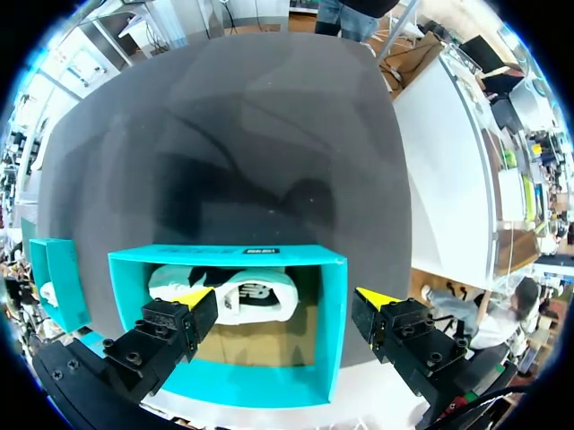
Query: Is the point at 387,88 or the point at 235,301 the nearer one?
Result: The point at 235,301 is nearer the lens.
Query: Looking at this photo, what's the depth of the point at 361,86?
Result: I'd say 38.2 cm.
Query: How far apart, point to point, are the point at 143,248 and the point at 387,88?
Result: I get 71.8 cm.
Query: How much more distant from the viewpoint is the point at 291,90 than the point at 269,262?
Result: The point at 291,90 sits 15.0 cm further back.
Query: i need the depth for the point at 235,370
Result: The camera is 32.2 cm from the point at 235,370.
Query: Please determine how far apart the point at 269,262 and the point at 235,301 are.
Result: The distance is about 9.9 cm.
